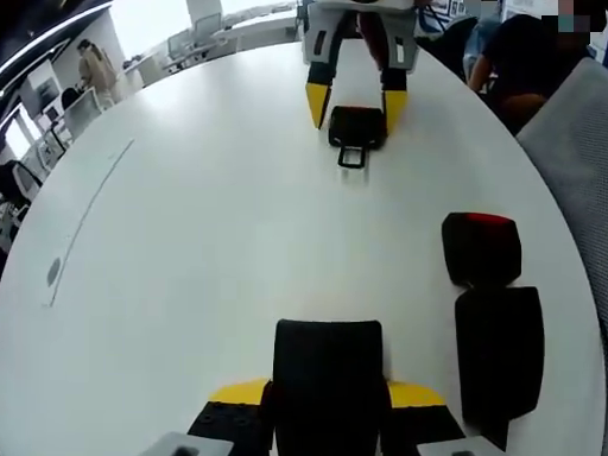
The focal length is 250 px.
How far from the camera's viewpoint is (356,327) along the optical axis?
0.103 m

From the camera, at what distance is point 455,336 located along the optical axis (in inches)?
4.81

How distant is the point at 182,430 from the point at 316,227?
170 mm

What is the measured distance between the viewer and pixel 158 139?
0.313 metres

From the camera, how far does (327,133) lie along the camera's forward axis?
0.811 feet

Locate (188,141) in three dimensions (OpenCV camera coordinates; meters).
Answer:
(-0.147, -0.112, 0.284)

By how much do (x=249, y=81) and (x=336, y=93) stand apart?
0.174m

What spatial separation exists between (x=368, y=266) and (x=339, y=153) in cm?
11.6

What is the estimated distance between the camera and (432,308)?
13.5 centimetres

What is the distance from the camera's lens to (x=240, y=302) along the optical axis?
155 mm

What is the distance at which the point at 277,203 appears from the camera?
0.650 ft

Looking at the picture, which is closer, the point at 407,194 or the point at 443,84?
the point at 407,194

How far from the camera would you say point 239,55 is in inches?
21.56

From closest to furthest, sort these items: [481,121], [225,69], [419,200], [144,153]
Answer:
[419,200] < [481,121] < [144,153] < [225,69]

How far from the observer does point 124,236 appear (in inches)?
8.20

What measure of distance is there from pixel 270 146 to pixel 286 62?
312 mm

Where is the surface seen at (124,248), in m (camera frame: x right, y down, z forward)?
(-0.175, 0.013, 0.199)

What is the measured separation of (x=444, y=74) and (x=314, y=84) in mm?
325

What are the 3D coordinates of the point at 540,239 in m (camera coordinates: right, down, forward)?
(0.206, 0.001, 0.148)

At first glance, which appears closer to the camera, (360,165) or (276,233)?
(276,233)

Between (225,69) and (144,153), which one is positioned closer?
(144,153)

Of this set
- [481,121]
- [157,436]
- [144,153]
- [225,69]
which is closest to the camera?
[157,436]

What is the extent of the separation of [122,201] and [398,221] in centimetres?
29.4
